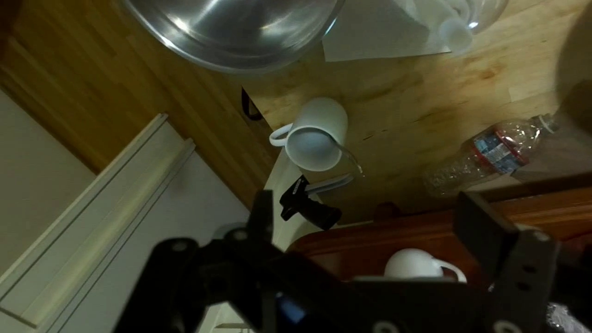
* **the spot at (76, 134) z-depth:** 2.17 m.
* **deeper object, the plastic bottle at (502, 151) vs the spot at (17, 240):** The spot at (17, 240).
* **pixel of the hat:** No hat in this image.
